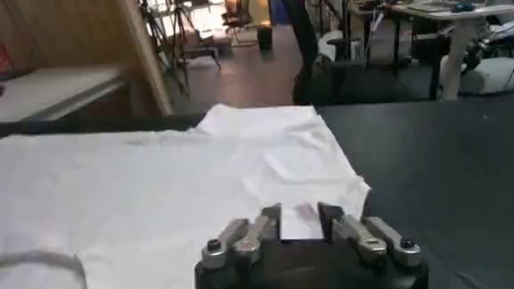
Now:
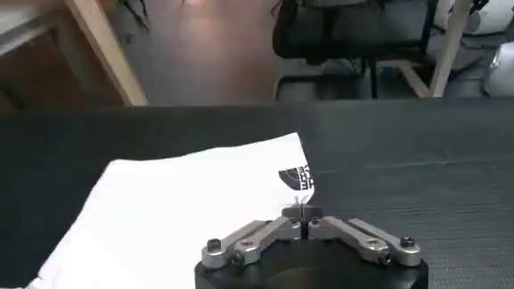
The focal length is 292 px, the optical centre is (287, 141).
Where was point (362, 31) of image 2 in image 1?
[367, 88]
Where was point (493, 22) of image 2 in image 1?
[496, 83]
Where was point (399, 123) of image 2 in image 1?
[353, 116]
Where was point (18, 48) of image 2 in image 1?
[107, 96]
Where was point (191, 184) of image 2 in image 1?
[229, 142]
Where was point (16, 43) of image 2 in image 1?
[106, 93]
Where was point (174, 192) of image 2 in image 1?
[219, 145]
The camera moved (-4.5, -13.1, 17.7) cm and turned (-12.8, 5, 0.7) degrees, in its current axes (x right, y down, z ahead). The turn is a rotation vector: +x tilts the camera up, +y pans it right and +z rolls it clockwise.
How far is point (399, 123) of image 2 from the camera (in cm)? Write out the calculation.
Same point in image 1: (353, 116)
Lens distortion: small
Corrected for the turn = (353, 116) rotated by (12.8, -5, -0.7) degrees = (328, 48)
Shift in y = 48 - 123 = -75 px
Pixels from centre = 48 - 141 = -93 px
Depth = (focal length · move down - pixels from centre · move ahead) / shift = (292 · (-13.1) - (-93) · 17.7) / (-75) = (-3825.2 - (-1646.1)) / (-75) = -2179.1 / (-75) = 29.1 cm
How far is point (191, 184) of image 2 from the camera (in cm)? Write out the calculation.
Same point in image 1: (229, 142)
Lens distortion: small
Corrected for the turn = (229, 142) rotated by (12.8, -5, -0.7) degrees = (200, 76)
Shift in y = 76 - 184 = -108 px
Pixels from centre = 76 - 141 = -65 px
Depth = (focal length · move down - pixels from centre · move ahead) / shift = (292 · (-13.1) - (-65) · 17.7) / (-108) = (-3825.2 - (-1150.5)) / (-108) = -2674.7 / (-108) = 24.8 cm
